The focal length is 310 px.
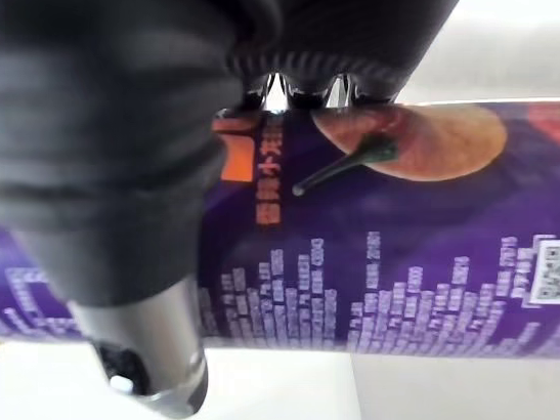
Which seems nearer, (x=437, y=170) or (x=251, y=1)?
(x=251, y=1)

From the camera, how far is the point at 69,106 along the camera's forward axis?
0.039m

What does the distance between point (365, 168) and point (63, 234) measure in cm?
6.5

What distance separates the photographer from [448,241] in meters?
0.073

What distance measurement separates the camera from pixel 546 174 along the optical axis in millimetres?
76

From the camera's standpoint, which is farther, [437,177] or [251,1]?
[437,177]

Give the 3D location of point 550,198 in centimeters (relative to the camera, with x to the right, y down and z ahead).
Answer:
(6.1, -0.2, 7.4)

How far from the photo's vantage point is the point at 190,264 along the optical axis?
6.3cm

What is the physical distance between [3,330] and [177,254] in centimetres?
6.7

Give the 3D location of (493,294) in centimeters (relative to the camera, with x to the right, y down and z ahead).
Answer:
(5.0, 2.0, 7.6)

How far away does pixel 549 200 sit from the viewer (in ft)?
0.242

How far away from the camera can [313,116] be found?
8.8 centimetres

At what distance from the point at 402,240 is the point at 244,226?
1.45 inches

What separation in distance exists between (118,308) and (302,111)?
2.74 inches

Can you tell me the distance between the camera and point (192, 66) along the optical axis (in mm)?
46

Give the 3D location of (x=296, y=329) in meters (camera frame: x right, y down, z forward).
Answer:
(0.004, 0.031, 0.080)

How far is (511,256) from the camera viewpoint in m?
0.073

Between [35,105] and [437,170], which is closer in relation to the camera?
[35,105]

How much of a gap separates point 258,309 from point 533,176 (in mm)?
72

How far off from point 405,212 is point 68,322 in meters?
0.092

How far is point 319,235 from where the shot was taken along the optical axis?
73 mm
